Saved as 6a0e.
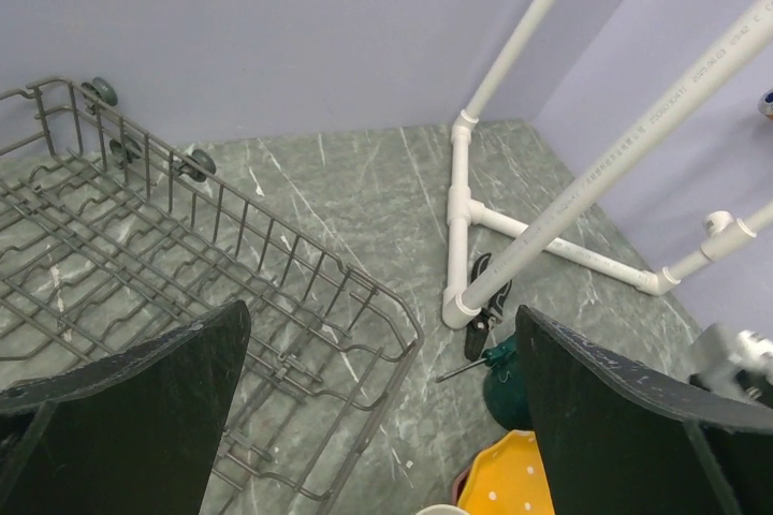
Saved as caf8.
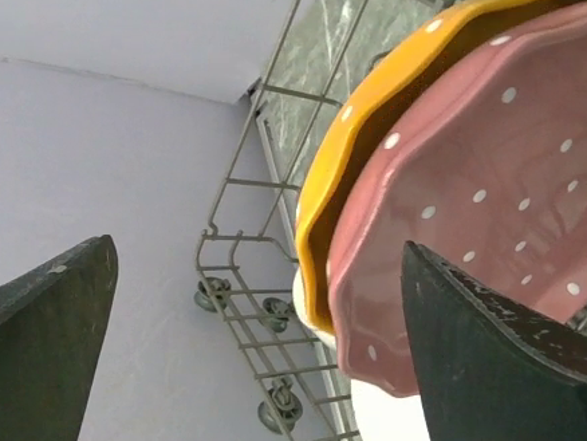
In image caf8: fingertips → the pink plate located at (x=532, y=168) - 14.1 centimeters.
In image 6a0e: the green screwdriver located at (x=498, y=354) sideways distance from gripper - Right by 11.8 centimeters.
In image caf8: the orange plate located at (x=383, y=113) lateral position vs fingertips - Right by 4.4 centimeters.
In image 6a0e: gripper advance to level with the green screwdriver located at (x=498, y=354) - 17.2 centimeters.
